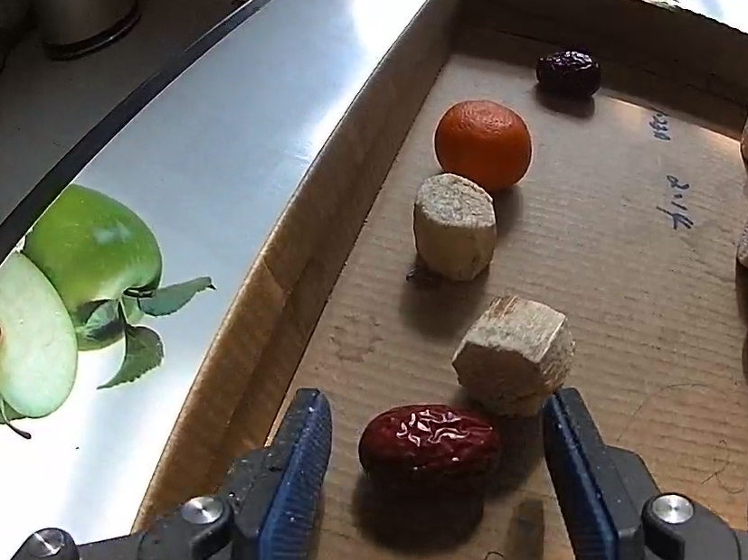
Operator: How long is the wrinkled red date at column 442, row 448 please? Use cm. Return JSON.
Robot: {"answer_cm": 3.2}
